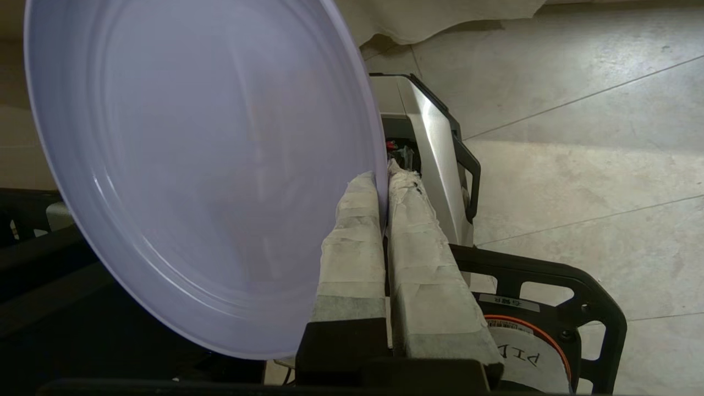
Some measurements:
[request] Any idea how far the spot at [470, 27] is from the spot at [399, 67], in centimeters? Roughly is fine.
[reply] 22
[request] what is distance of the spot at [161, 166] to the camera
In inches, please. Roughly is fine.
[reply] 8
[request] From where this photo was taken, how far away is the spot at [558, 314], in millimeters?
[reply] 244
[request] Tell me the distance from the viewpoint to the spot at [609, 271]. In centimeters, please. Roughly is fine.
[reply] 104
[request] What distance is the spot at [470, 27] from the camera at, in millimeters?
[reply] 961
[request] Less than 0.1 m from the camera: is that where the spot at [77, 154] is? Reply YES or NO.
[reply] NO
